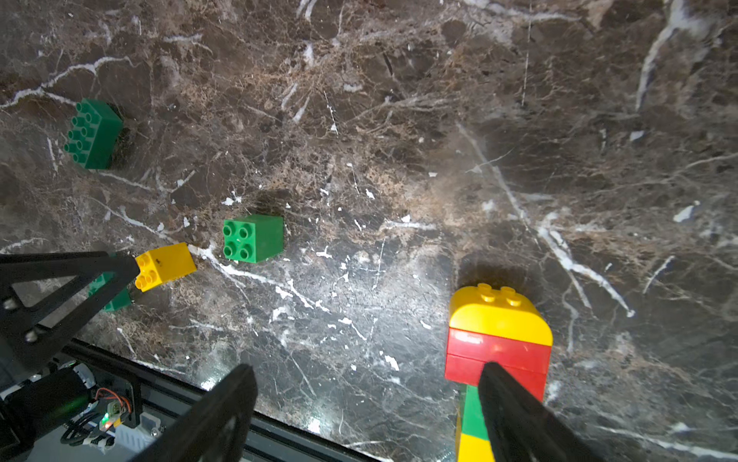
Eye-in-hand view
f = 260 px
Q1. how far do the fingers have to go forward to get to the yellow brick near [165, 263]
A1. 6.0 in

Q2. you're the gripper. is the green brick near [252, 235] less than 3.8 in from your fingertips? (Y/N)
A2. N

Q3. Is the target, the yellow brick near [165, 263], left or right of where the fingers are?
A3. left

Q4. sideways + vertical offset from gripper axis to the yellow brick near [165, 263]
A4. 8.0 in left and 2.2 in down

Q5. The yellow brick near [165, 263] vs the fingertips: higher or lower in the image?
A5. higher

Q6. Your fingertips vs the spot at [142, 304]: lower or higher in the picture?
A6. lower

